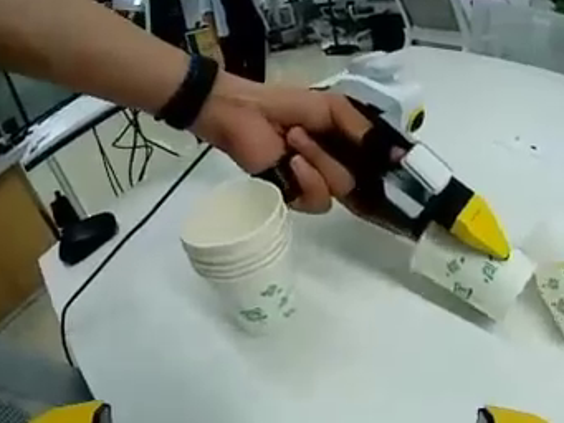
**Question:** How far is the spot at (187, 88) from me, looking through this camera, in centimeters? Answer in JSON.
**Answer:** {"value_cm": 22.3}

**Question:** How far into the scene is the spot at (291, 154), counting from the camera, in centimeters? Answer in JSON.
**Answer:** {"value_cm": 24.6}

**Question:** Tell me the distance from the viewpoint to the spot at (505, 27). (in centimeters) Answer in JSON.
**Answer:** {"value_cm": 77.0}

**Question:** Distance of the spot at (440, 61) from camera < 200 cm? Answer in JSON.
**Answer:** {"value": true}

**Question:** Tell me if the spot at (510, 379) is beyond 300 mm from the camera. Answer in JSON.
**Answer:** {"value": false}

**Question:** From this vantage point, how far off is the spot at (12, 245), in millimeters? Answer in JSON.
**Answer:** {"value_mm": 1400}

